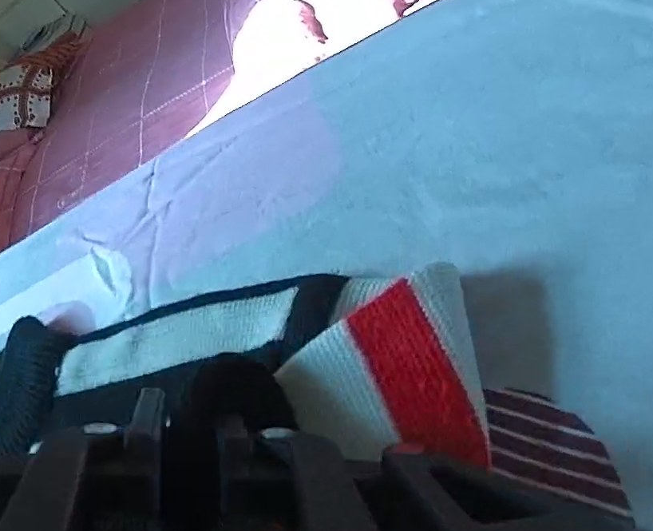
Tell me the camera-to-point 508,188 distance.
about 7.4 inches
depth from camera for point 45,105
about 57.6 inches
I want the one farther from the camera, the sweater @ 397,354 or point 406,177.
point 406,177
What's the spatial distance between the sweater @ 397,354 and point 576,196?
about 3.1 inches
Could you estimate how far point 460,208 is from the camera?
about 7.6 inches
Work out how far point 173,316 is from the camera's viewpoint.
about 8.3 inches
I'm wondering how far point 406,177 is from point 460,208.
about 1.1 inches
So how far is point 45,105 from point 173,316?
about 59.4 inches
